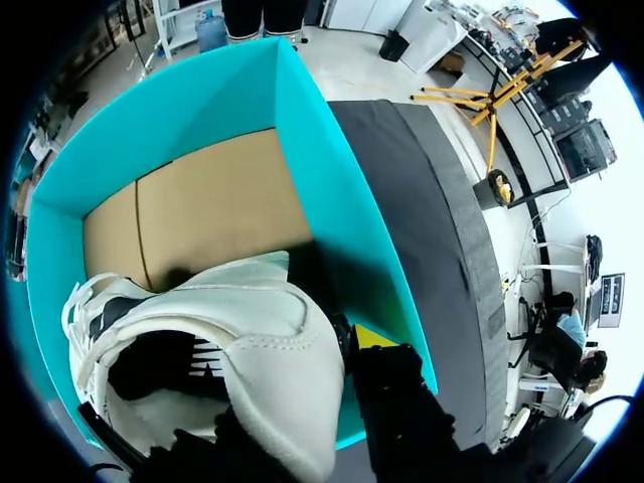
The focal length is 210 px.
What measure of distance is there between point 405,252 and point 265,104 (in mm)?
246

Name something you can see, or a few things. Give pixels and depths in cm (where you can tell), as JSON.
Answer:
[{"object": "box", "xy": [202, 211], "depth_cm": 20.0}, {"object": "shoe", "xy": [253, 333]}]

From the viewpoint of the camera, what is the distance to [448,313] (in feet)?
0.868

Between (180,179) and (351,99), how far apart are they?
144.7 cm

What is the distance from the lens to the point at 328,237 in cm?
18.2

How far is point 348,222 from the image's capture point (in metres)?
0.130

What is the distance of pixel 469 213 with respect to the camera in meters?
0.306

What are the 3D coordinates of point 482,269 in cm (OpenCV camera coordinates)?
(25.1, 3.6, 29.9)

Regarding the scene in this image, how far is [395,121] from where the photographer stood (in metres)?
0.293

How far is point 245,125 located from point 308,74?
0.138 metres

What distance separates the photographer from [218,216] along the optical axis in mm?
205

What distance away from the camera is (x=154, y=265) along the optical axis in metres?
0.177

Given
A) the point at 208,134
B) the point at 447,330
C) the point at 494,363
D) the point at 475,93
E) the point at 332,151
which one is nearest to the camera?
the point at 332,151

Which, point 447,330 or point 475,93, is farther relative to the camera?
point 475,93

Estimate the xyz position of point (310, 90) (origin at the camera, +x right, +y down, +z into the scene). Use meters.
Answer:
(-0.016, -0.101, 0.108)

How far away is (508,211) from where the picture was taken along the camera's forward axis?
1.461m

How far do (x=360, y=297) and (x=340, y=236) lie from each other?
0.048 m

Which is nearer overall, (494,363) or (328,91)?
(494,363)
